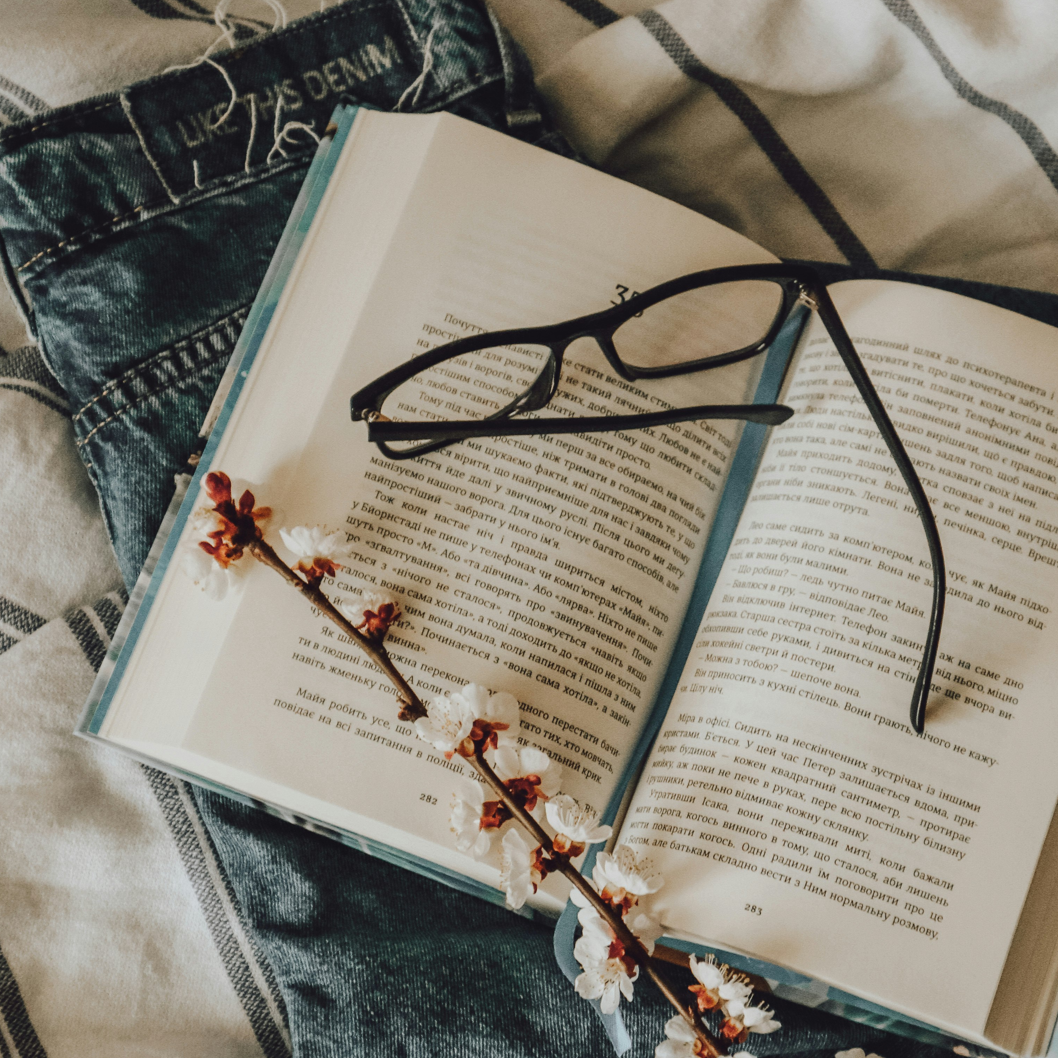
> Can I get the width of the book's left page at (442, 520)? (Unit: millimeters) Number only.
143
> Find the distance between the book's right page at (850, 629) and the camera. (Unit: millimeters) Number only.
492
> From end to end, how long is the book's left page at (442, 520)? (Unit: millimeters) Number only.
203
> How much distance separates the camera from the blue book cover at (728, 514)? (Unit: millimeters) Number only.
525
